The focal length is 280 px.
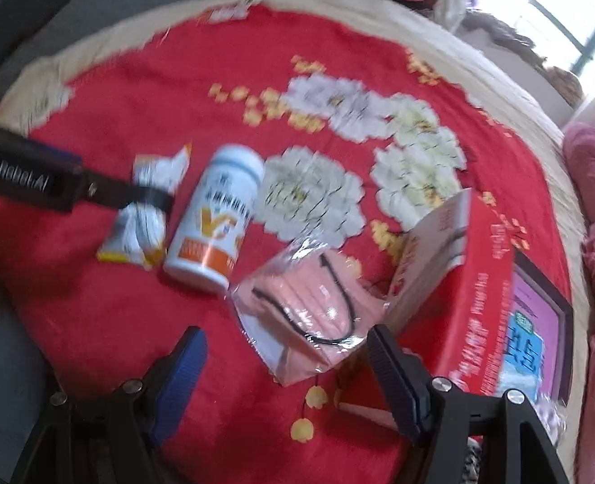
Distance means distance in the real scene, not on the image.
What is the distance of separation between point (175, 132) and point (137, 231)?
0.425 feet

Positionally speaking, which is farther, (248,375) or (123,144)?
(123,144)

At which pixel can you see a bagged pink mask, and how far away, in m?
[305, 306], 0.187 m

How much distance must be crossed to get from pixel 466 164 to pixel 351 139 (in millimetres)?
204

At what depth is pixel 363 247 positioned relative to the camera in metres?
0.236

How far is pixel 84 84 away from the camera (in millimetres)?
275

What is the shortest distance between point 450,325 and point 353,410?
86 mm

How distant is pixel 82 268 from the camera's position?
0.170 m

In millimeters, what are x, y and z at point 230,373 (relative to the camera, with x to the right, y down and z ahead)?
(-43, 85, 161)

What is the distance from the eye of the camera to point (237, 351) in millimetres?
172

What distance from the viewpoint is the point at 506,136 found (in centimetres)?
45.8

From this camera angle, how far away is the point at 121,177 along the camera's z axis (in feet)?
0.705

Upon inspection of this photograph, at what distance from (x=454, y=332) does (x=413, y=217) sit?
159mm

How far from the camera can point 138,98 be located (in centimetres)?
26.7

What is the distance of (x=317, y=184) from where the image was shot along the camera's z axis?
257mm

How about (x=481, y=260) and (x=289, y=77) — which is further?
(x=289, y=77)

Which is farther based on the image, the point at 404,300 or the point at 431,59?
the point at 431,59

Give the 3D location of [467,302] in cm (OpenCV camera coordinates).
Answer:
(10.1, 3.4, 13.9)
